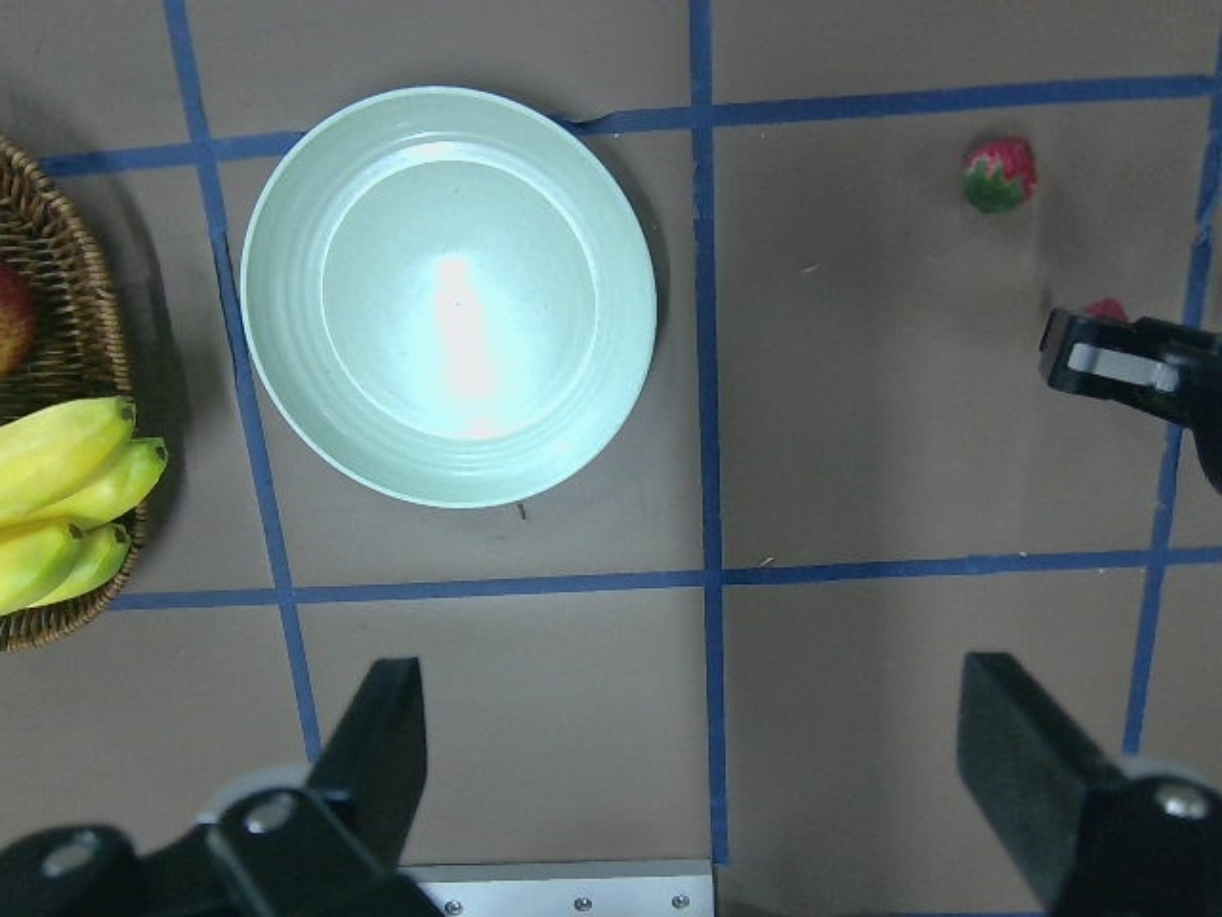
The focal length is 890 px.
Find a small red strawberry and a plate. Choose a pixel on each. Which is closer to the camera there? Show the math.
Small red strawberry: pixel (999, 170), depth ≈ 39.3 cm
Plate: pixel (451, 300), depth ≈ 43.9 cm
Comparison: 39.3 < 43.9
Answer: small red strawberry
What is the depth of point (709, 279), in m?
0.439
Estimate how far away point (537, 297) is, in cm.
43.7
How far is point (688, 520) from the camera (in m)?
0.479
